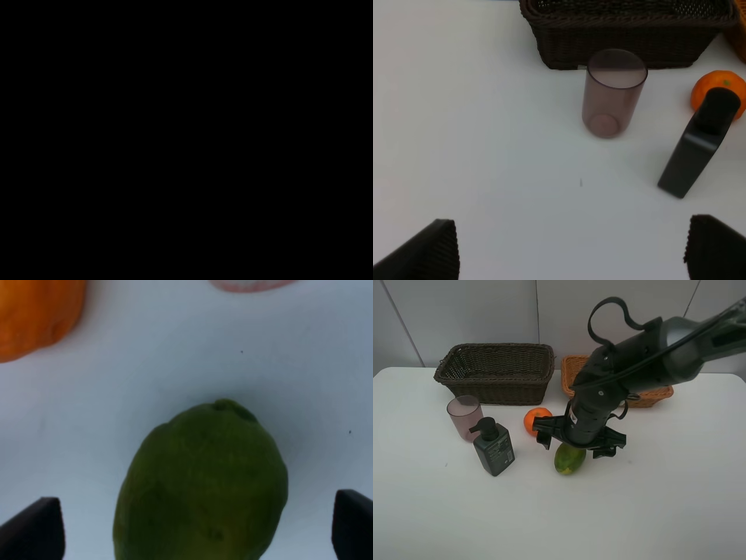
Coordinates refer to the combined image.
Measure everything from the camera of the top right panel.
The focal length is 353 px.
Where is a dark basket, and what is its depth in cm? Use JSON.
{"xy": [629, 29], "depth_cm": 45.4}
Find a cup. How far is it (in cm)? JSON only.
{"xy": [613, 94], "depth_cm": 38.6}
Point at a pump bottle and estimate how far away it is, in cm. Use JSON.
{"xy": [699, 148], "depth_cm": 33.9}
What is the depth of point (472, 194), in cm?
40.1
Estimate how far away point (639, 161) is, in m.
0.442
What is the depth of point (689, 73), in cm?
54.3
